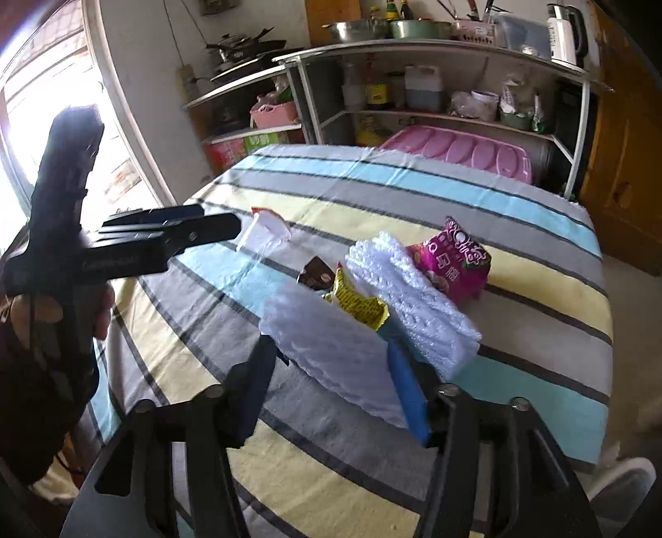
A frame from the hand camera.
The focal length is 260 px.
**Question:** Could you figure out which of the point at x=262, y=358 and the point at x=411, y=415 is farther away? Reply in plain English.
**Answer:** The point at x=262, y=358 is further.

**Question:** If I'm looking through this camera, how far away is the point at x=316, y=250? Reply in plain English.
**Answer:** 0.23 metres.

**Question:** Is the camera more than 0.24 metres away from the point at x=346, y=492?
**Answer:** nope

